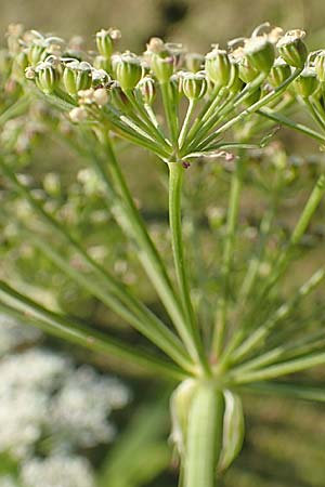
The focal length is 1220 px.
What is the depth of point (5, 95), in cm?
14.6
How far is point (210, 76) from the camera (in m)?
0.117
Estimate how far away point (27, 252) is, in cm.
17.7
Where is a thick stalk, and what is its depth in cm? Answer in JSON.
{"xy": [150, 254], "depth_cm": 13.8}
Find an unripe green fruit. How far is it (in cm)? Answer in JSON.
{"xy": [218, 67], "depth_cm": 11.7}
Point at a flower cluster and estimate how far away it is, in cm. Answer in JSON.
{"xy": [177, 82], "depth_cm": 12.0}
